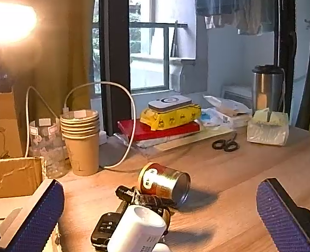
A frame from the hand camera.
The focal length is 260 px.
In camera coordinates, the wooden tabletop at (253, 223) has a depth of 33.0 cm.
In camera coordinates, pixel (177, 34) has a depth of 240.9 cm.
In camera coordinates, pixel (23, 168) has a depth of 36.5 cm.
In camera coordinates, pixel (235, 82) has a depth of 254.4 cm.
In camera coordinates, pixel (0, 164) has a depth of 35.0 cm.
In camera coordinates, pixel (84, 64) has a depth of 57.4 cm.
